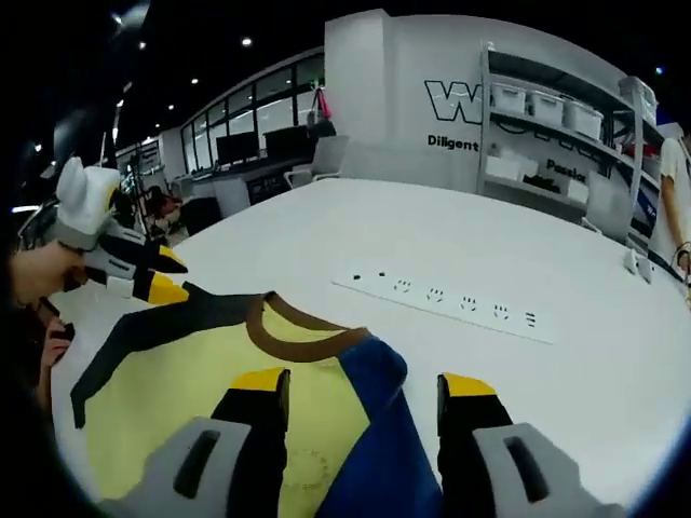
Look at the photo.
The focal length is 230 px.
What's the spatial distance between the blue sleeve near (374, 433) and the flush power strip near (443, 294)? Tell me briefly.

Estimated: 18.5 cm.

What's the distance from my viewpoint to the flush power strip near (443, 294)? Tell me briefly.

Maybe 26.4 cm.

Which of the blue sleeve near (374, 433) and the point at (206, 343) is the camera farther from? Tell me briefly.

The point at (206, 343), I'd say.

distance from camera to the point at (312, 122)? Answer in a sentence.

It's 201.0 cm away.

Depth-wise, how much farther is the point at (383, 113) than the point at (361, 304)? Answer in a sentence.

The point at (383, 113) sits 160.4 cm further back.

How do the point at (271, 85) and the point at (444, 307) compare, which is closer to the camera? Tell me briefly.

The point at (444, 307), by the look of it.

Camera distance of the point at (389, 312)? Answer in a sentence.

The camera is 24.3 cm from the point at (389, 312).

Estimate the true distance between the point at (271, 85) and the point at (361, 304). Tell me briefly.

approx 421.7 cm

